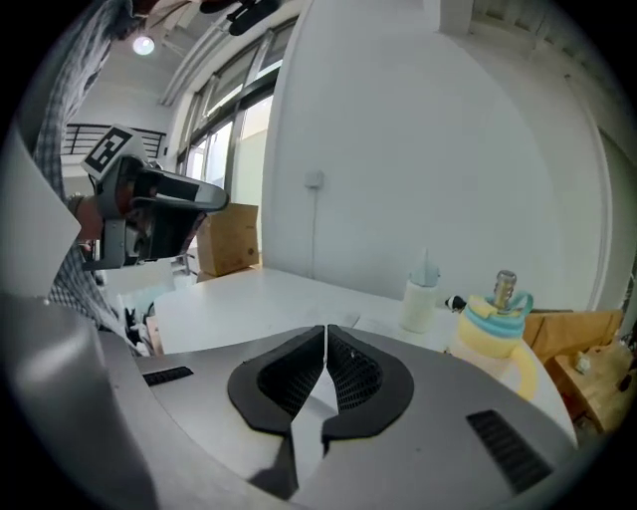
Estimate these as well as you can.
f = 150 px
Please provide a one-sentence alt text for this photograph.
A wide-angle view from a gripper shows a white table with drink containers on the right and a person holding a device on the left.

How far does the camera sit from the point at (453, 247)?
Approximately 51.8 cm.

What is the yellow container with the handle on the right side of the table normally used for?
Holding drinks

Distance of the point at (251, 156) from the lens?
Approximately 138.6 cm.

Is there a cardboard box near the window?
Yes, a brown cardboard box stands near the window.

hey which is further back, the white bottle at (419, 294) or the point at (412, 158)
The point at (412, 158).

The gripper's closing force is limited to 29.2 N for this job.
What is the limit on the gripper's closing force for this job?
The gripper's closing force is limited to 29.2 N.

